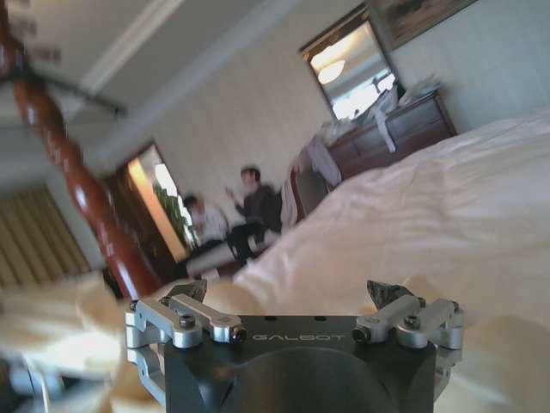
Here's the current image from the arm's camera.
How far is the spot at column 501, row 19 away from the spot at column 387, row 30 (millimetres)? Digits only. 888
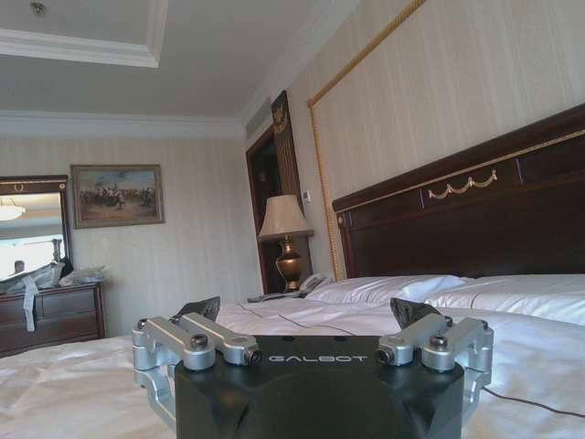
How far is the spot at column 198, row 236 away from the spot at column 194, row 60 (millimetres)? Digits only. 1730
